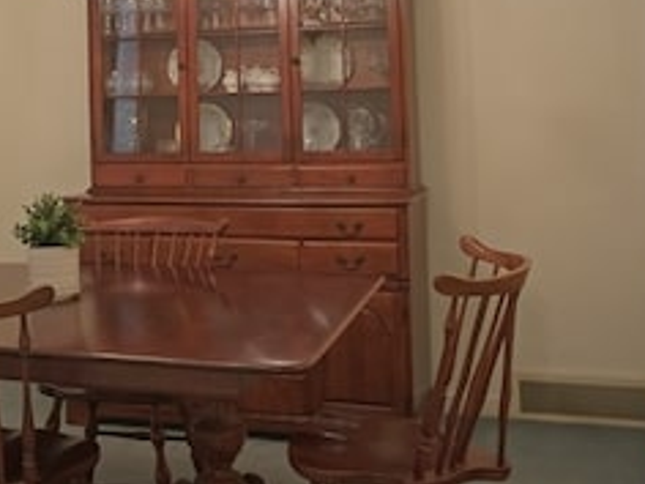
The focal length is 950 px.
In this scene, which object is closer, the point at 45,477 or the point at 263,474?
the point at 45,477

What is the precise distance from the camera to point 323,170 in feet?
12.7

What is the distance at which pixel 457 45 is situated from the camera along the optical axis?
4.07m

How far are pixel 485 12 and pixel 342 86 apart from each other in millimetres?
696

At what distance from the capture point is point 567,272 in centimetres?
411

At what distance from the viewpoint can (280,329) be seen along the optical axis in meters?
2.30

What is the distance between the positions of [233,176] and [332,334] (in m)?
1.79

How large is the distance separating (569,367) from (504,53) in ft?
4.30

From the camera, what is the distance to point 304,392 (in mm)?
3729

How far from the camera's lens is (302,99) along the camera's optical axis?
389cm

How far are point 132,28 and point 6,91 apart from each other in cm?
94

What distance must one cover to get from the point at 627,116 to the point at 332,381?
5.21 feet

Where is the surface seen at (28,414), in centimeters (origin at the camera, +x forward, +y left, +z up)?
(208, 64, -37)

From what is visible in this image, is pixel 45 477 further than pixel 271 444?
No

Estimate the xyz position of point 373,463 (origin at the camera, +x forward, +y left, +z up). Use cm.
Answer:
(229, -10, -49)

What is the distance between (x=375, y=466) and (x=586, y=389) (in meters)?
2.07

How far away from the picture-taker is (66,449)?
2390 millimetres

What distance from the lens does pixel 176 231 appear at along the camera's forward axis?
127 inches

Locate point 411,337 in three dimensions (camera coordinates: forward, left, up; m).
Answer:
(3.77, -0.32, -0.35)

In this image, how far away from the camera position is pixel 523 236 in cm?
412

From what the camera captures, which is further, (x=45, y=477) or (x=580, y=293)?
(x=580, y=293)
